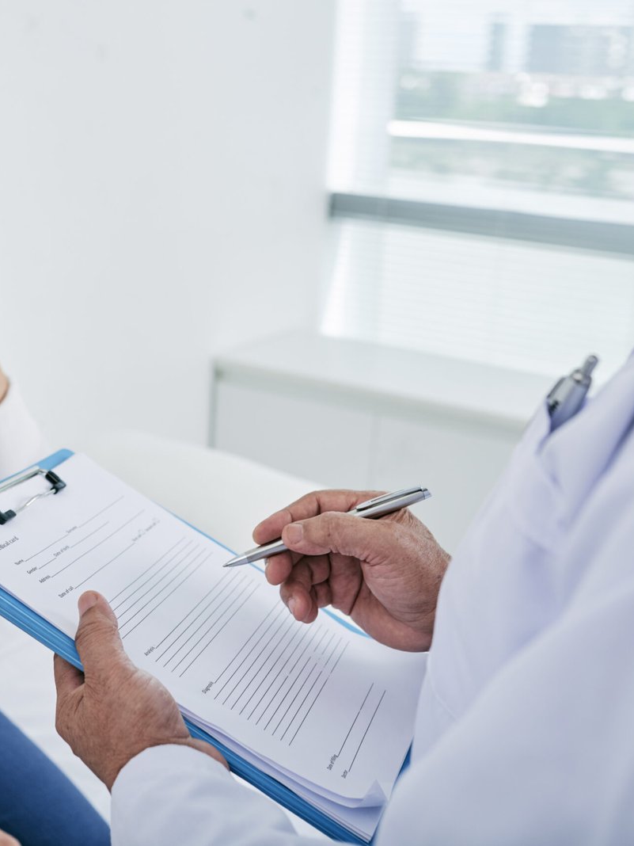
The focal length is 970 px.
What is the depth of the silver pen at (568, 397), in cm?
58.0
